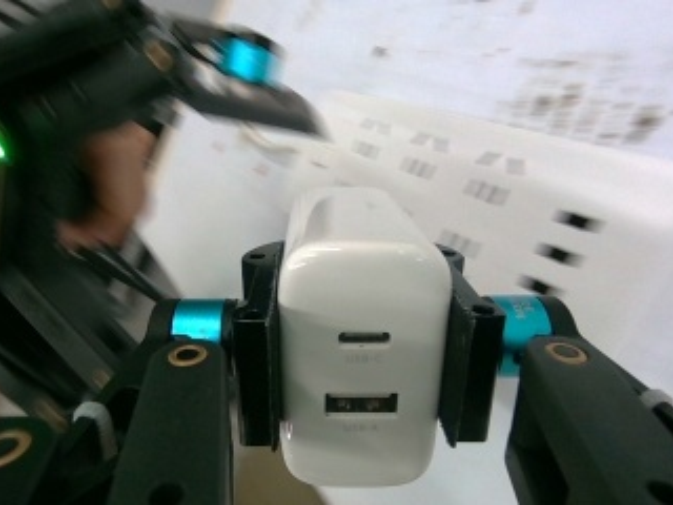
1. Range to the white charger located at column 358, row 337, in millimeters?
83 mm.
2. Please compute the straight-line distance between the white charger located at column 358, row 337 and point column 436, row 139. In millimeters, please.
168 mm.
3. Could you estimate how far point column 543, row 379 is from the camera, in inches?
2.6 in.
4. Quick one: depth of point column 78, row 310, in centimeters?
13.0 cm.
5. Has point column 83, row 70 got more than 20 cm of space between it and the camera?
No.
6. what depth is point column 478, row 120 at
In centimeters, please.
21.6 cm.
